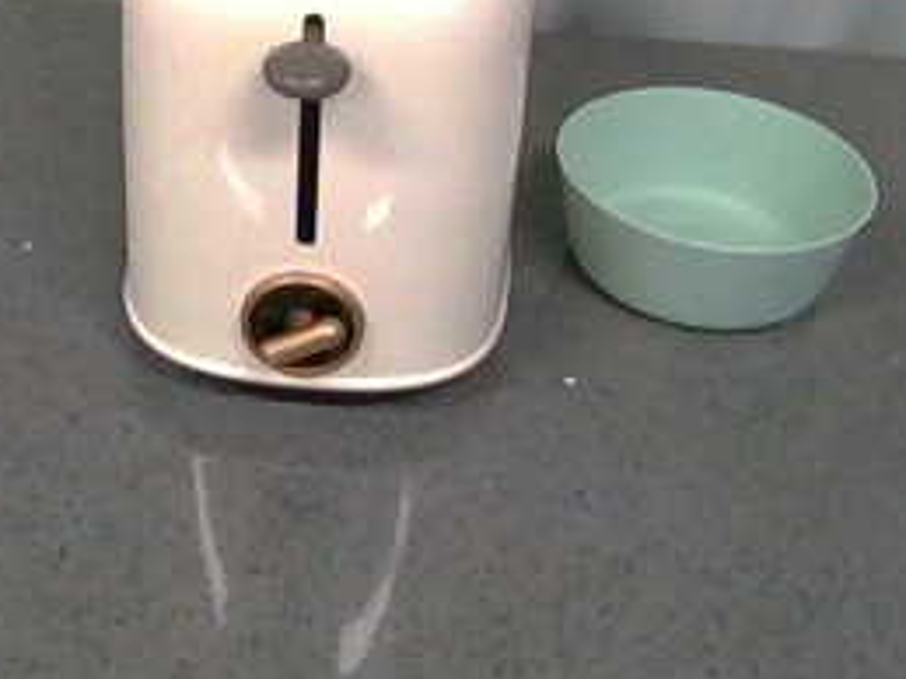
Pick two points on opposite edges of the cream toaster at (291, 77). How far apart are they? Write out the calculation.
Actual size ≈ 12.0 cm
Edges: (124, 77), (522, 77)
Size in pixels = 522 - 124 = 398 px
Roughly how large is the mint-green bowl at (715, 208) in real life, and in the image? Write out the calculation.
Actual size ≈ 11.4 cm
Edges: (568, 208), (872, 208)
Size in pixels = 872 - 568 = 304 px
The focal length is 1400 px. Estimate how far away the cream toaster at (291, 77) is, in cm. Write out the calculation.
Depth = focal length × actual size / size in pixels = 1400 × 12.0 / 398 = 42.2 cm
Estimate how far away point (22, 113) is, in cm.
65.3
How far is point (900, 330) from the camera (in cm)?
52.2
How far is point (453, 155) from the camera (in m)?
0.41
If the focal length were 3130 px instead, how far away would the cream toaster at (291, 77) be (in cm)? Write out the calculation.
Depth = focal length × actual size / size in pixels = 3130 × 12.0 / 398 = 94.4 cm
